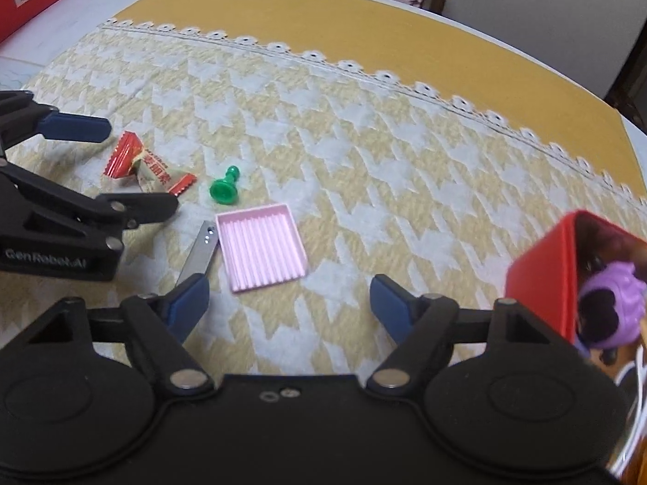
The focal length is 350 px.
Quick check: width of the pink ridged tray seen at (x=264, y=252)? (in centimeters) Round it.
roughly 4 cm
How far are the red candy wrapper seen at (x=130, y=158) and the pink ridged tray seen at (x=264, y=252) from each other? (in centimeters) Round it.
roughly 10 cm
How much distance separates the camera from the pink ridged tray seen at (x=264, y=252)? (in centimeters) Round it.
roughly 18 cm
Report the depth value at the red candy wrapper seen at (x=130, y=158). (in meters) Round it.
roughly 0.20 m
